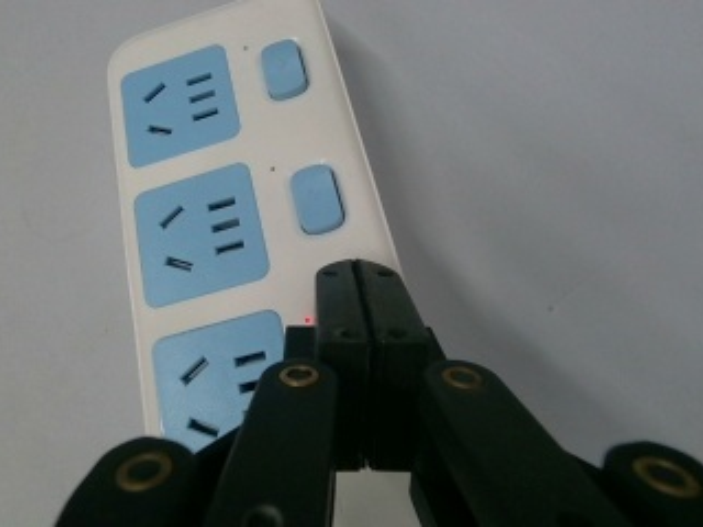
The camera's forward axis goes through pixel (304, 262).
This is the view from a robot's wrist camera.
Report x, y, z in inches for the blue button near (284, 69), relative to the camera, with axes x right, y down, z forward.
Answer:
(-0.2, -2.2, 5.3)
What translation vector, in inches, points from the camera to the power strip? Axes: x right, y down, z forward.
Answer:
(-0.5, -0.6, 4.9)
